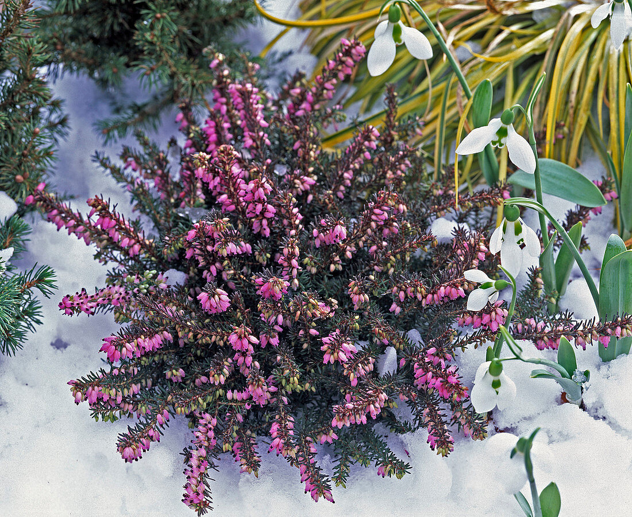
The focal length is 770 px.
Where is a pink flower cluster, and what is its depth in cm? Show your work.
Location: (200, 463)
Edges: (193, 509), (206, 413)
Size in the image = √((206 - 193)² + (509 - 413)²) = 97 px
True size ≈ 5.2 cm
Depth = focal length · true size / size in the image = 770 · 5.2 / 97 = 41.3 cm
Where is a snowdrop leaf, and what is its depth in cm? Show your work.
Location: (562, 183)
Edges: (517, 170), (605, 198)
Size in the image = √((605 - 517)² + (198 - 170)²) = 92 px
True size ≈ 5.7 cm
Depth = focal length · true size / size in the image = 770 · 5.7 / 92 = 47.7 cm
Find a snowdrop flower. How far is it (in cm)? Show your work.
Location: (500, 140)
Edges: (469, 132), (532, 152)
Size in the image = √((532 - 469)² + (152 - 132)²) = 66 px
True size ≈ 3.3 cm
Depth = focal length · true size / size in the image = 770 · 3.3 / 66 = 38.5 cm
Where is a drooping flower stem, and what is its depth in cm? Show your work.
Location: (538, 187)
Edges: (531, 122), (544, 247)
Size in the image = √((544 - 531)² + (247 - 122)²) = 126 px
True size ≈ 7.2 cm
Depth = focal length · true size / size in the image = 770 · 7.2 / 126 = 44.0 cm
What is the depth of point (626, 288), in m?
0.430
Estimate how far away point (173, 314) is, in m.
0.421
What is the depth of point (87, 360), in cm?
49.2
